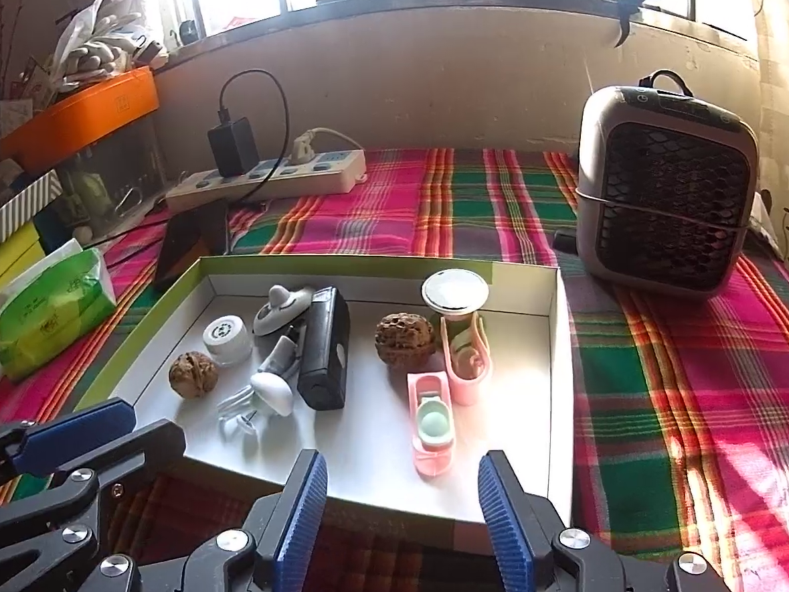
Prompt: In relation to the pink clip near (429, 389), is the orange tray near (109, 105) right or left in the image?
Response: left

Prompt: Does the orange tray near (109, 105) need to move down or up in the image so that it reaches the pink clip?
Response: down

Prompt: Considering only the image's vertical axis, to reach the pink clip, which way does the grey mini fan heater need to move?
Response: down

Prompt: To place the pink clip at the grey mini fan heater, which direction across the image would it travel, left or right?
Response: right

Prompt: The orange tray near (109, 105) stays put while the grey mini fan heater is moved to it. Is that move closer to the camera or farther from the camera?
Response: farther

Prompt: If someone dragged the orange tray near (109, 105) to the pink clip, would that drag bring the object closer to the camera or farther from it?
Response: closer

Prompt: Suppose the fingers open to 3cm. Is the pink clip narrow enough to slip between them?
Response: yes

